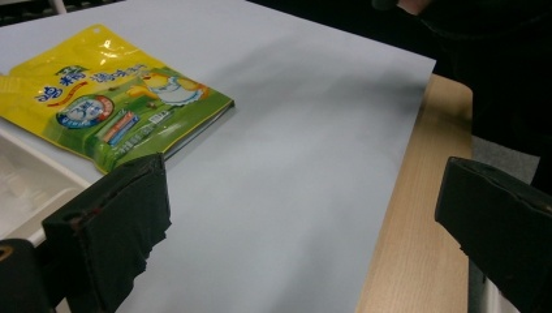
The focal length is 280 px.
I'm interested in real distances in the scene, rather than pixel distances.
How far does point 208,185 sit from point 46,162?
0.101m

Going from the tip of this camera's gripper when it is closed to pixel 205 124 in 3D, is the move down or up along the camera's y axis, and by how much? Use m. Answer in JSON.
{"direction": "up", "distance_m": 0.037}

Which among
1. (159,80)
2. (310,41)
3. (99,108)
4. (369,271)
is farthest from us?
(310,41)

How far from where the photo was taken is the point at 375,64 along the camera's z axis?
423 mm

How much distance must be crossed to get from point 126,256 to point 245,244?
5.04 inches

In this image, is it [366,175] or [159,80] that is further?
[159,80]

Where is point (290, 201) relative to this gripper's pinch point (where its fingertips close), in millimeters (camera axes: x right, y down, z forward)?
(2, 27, 106)

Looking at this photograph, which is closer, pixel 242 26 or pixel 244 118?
pixel 244 118

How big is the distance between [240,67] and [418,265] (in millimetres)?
290

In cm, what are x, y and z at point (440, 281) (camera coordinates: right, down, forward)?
(12.3, 9.3, 21.0)

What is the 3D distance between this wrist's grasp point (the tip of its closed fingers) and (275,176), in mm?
123

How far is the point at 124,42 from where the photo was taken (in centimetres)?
32.7

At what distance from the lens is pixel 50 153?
8.68 inches

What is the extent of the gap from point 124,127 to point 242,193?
0.355 ft

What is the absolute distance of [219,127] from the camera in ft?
0.887

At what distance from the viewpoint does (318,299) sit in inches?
6.69

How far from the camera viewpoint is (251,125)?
0.279 metres

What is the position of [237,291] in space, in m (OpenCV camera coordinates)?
(-0.023, 0.079, 0.166)

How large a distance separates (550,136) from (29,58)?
1.920 ft

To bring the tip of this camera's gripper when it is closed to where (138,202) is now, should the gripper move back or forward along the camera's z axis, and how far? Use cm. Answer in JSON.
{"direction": "back", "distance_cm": 4.4}

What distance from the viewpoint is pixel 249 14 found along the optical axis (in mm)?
504

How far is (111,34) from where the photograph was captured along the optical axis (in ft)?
1.074

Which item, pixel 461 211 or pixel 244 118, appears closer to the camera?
pixel 461 211

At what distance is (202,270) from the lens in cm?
17.2

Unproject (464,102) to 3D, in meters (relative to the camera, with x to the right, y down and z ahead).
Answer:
(0.282, -0.081, 0.420)

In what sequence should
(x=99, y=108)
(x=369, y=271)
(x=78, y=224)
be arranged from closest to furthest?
(x=78, y=224), (x=369, y=271), (x=99, y=108)

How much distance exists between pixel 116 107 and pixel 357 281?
0.229 meters
